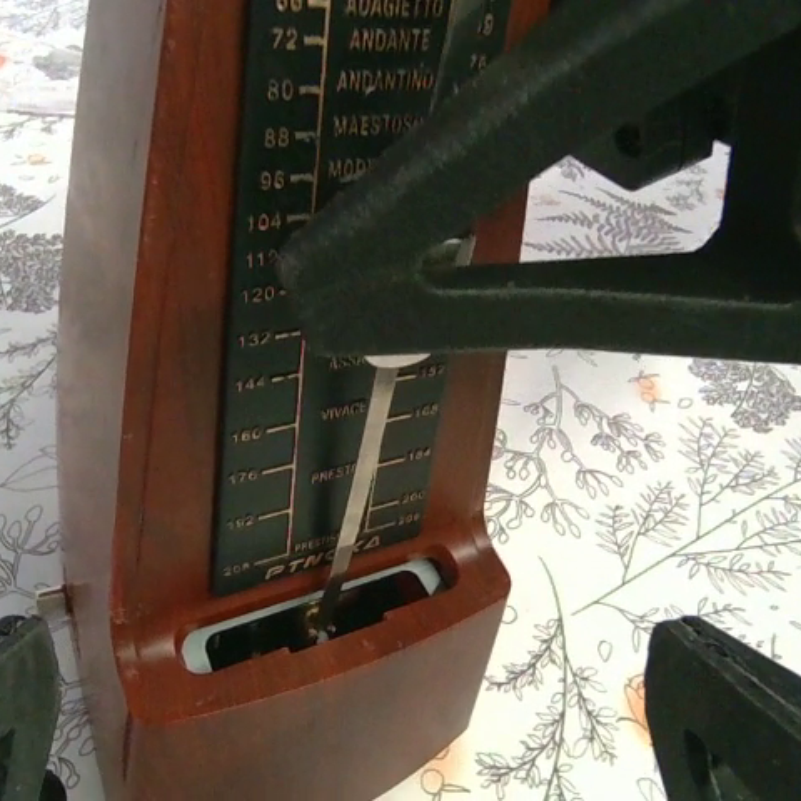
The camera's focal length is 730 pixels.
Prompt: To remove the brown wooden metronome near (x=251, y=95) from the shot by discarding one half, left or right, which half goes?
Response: Left.

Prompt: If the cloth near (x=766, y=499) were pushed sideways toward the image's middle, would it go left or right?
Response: Left.

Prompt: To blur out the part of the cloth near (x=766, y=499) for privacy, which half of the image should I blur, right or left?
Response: Right.

